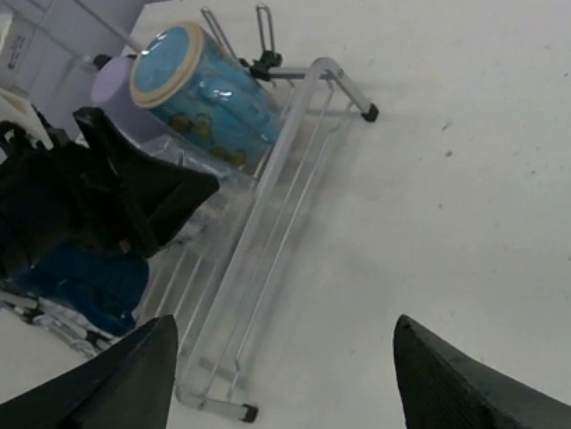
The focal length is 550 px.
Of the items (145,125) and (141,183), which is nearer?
(141,183)

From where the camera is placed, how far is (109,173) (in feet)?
1.070

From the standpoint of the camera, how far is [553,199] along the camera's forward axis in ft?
1.300

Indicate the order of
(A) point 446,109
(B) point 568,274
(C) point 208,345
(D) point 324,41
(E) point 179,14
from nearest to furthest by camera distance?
(B) point 568,274 → (A) point 446,109 → (C) point 208,345 → (D) point 324,41 → (E) point 179,14

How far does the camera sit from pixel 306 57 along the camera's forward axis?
608 millimetres

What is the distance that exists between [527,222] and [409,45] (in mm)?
221

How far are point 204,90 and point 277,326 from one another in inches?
8.29

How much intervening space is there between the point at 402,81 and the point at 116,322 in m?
0.342

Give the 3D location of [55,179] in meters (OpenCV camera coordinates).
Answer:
(-0.133, -0.020, 0.319)

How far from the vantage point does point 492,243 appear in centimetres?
40.8

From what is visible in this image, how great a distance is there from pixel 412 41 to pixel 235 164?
206mm

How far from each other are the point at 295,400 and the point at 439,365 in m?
0.366

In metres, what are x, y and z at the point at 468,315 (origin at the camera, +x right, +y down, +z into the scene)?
(0.133, 0.073, 0.396)

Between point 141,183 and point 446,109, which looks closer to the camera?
point 141,183

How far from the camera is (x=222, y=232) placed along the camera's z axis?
1.503 feet

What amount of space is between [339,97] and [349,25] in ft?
0.300

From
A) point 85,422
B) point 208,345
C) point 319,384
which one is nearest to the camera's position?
point 85,422

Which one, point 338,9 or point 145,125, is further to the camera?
point 338,9

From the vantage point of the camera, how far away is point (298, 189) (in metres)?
0.537

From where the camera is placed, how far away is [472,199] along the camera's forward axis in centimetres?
43.1

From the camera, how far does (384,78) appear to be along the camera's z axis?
533 millimetres

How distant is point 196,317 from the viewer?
54.5cm

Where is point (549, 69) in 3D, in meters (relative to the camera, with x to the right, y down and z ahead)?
(0.209, -0.115, 0.440)
